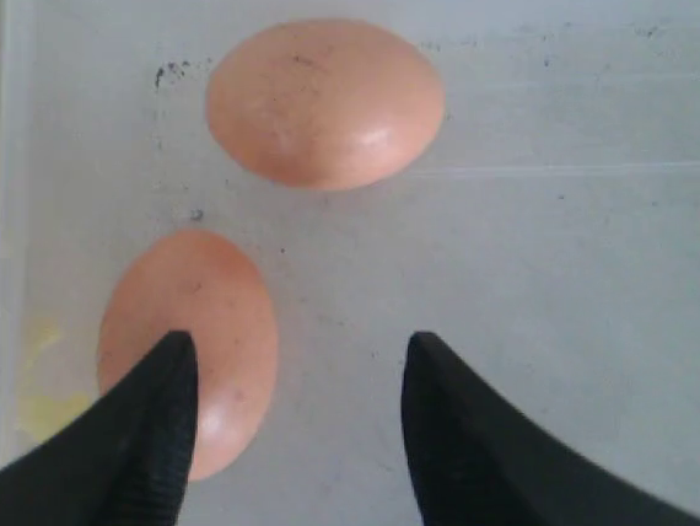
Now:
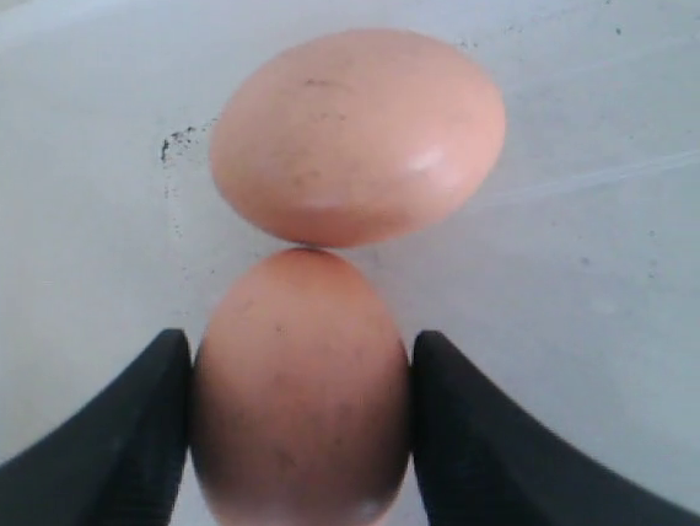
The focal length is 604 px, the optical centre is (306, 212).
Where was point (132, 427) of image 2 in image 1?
on the gripper
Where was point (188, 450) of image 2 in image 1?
on the gripper
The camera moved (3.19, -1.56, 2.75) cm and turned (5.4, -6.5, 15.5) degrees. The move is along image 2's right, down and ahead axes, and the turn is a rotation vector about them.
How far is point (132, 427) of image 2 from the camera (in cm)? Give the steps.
Match in image 1: it moves with the camera, so can't triangulate
Depth: about 8.3 cm
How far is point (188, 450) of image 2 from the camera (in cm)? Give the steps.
Match in image 1: it moves with the camera, so can't triangulate
Depth: about 11.3 cm
